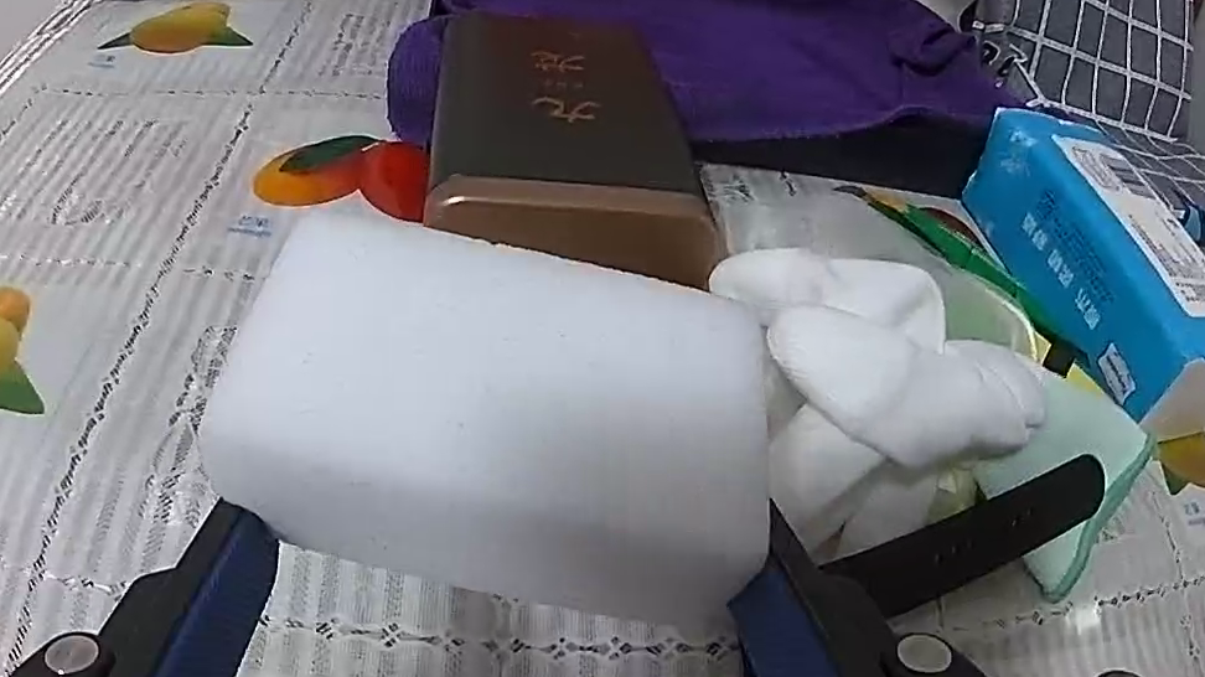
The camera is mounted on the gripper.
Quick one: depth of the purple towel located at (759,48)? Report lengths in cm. 42.1
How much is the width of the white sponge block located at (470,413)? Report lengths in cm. 5.0
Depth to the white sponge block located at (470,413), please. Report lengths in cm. 9.9
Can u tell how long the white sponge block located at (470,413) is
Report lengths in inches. 2.9
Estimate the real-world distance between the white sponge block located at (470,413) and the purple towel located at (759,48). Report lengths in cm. 39.7
